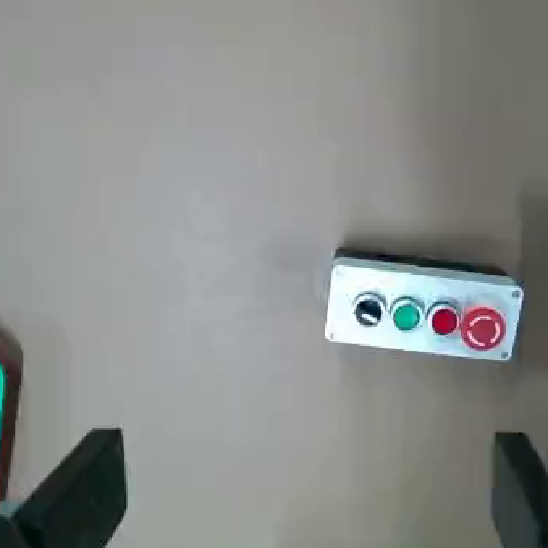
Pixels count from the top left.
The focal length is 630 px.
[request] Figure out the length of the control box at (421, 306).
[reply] about 16.8 cm
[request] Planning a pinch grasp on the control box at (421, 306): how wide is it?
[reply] about 8.0 cm
